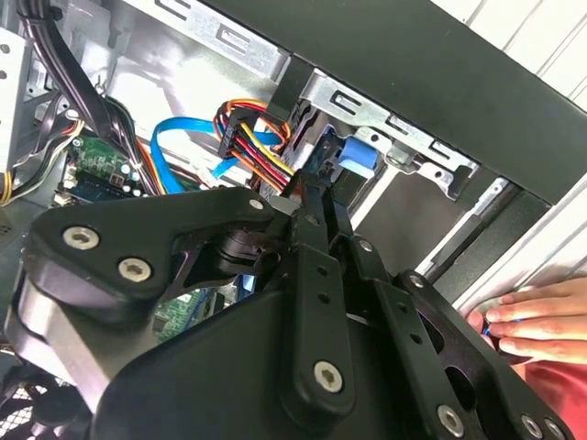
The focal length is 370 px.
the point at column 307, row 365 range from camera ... 6.3 cm
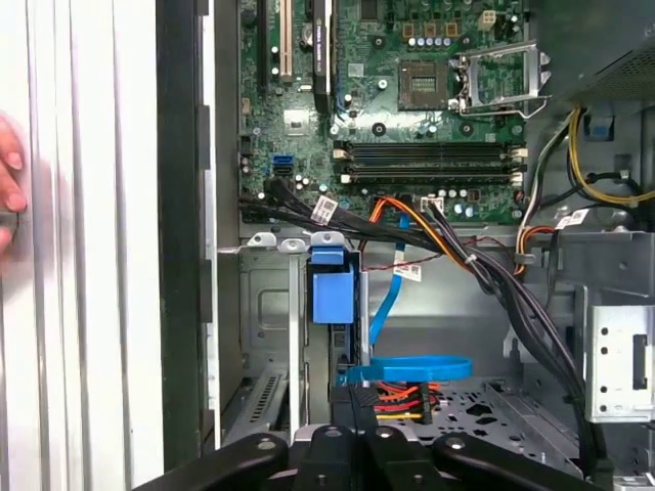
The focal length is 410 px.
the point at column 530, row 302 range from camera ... 27.2 cm
